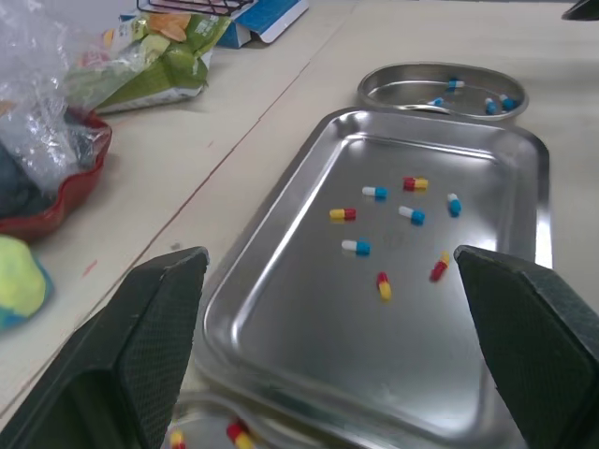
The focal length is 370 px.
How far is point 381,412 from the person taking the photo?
0.206 meters

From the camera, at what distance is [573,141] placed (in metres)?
0.345

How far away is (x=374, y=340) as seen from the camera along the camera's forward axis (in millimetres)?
238

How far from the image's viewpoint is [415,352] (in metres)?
0.229

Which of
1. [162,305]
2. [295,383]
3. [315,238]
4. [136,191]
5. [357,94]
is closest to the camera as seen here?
[162,305]

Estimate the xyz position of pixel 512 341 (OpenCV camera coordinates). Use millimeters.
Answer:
(43, 24, 75)

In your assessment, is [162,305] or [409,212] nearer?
[162,305]

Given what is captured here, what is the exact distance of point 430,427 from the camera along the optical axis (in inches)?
7.80

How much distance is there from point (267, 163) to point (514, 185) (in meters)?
0.227

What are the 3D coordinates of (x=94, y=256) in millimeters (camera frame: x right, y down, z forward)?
(-177, 26, 312)

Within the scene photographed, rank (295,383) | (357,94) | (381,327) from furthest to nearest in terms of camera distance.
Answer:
(357,94)
(381,327)
(295,383)

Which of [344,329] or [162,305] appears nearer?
[162,305]

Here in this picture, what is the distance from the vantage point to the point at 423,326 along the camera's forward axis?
0.240 m

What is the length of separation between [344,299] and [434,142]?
0.203m

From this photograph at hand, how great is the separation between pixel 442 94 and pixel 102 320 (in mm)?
457

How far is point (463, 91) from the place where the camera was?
1.419 ft

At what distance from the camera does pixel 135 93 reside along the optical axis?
0.447 metres

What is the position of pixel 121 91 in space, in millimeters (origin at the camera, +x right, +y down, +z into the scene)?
(-218, -164, 440)

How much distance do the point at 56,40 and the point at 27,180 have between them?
0.610 ft

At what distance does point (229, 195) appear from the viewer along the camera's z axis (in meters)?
0.348

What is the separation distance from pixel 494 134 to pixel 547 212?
0.374 feet

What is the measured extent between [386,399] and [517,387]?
15.5 cm

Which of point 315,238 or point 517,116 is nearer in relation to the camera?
point 315,238
